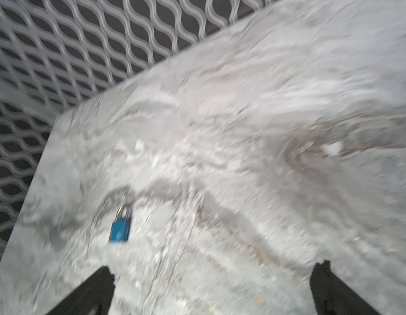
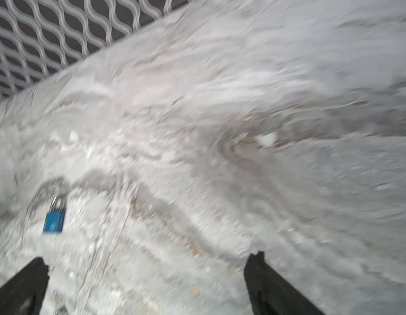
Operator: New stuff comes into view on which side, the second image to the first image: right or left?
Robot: left
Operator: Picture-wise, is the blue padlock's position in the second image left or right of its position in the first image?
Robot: left
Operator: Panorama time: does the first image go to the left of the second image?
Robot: yes
